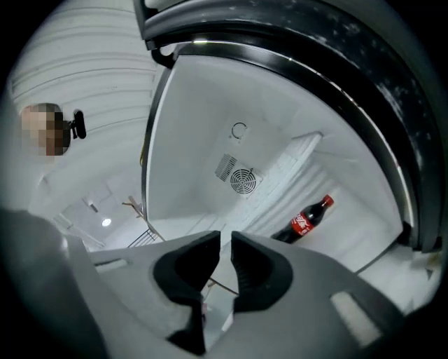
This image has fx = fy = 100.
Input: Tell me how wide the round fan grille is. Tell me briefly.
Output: Maybe 3.4 inches.
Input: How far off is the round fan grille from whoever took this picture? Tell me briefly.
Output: It's about 12.9 inches away.
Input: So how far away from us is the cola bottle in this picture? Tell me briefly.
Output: Its depth is about 9.1 inches.
